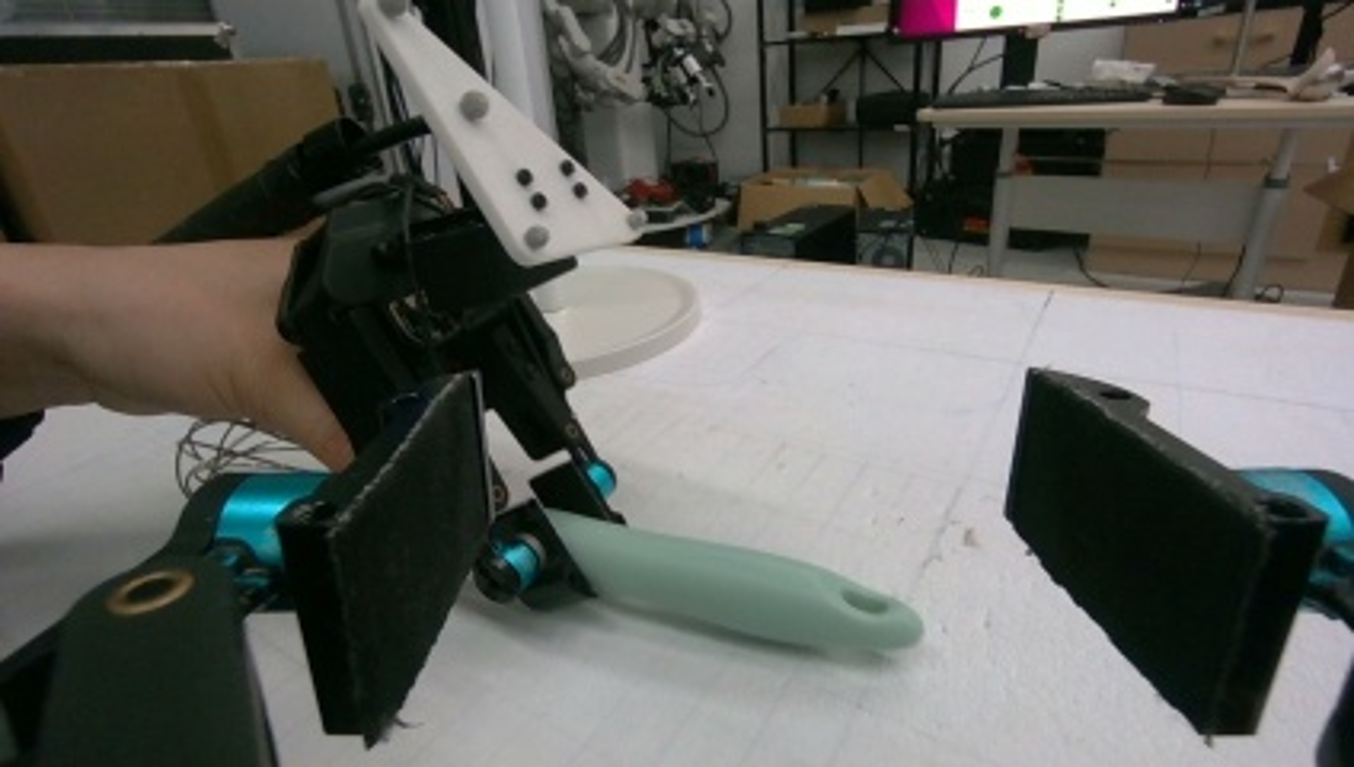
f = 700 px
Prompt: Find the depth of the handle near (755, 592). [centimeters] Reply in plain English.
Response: Along the camera's viewing axis, the handle near (755, 592) is 21cm out.

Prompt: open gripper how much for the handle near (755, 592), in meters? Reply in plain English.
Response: The physical width of the handle near (755, 592) comes out to 0.02m.

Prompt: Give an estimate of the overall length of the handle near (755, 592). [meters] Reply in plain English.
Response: The object referred to as the handle near (755, 592) is roughly 0.11m long.

